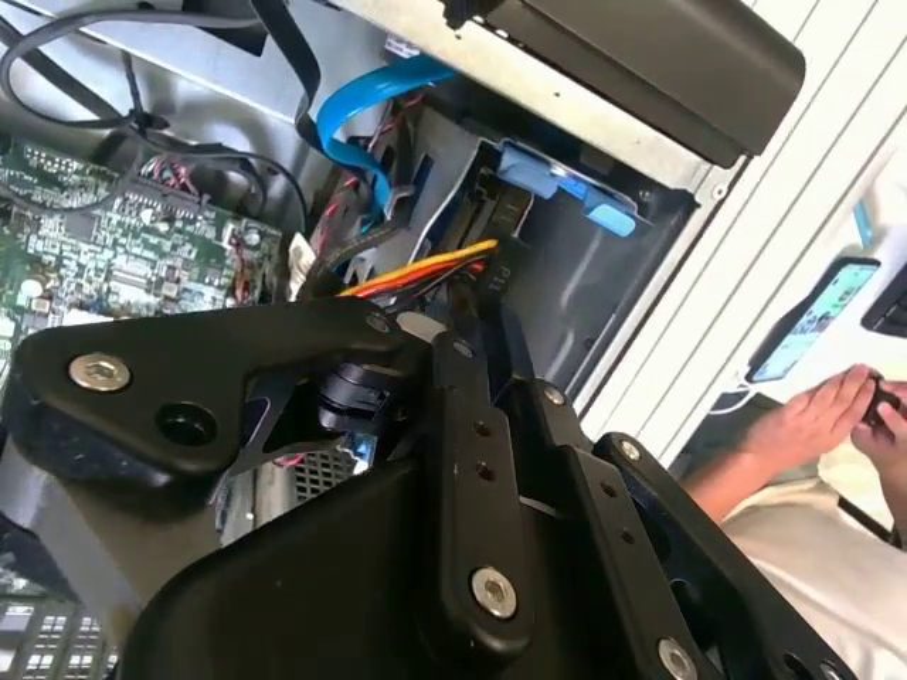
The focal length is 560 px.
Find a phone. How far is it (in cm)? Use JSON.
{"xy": [818, 320], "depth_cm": 59.4}
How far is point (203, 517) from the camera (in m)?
0.067
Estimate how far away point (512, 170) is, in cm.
15.4
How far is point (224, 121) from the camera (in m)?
0.266
